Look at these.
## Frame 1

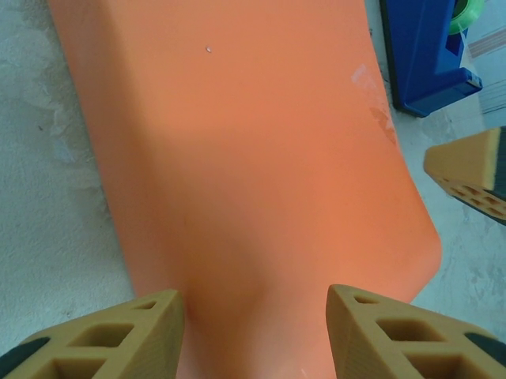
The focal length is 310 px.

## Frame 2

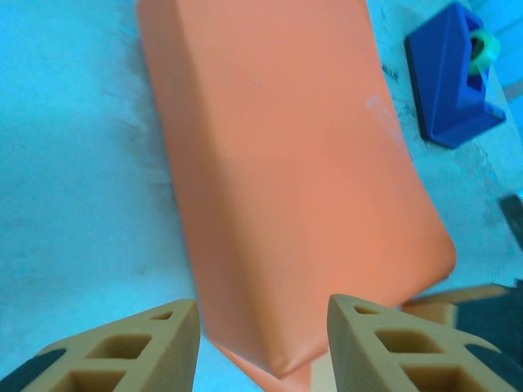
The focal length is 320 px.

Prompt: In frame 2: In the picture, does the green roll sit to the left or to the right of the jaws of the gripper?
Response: right

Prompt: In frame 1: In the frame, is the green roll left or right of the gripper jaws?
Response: right

